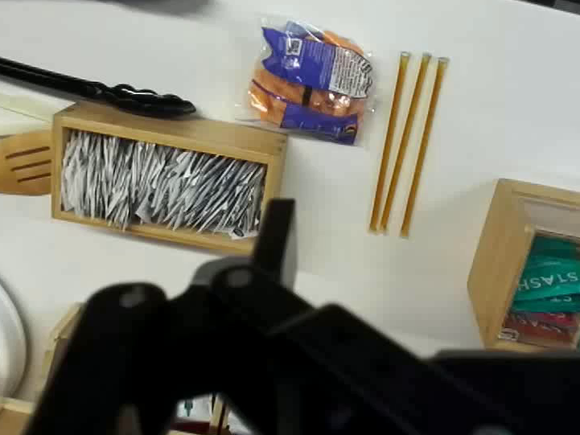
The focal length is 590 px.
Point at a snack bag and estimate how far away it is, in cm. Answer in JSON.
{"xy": [310, 84], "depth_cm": 46.4}
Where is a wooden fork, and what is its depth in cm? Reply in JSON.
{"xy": [10, 168], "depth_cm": 52.2}
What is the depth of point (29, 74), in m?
0.484
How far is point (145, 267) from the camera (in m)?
0.567
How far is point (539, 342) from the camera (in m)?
0.467
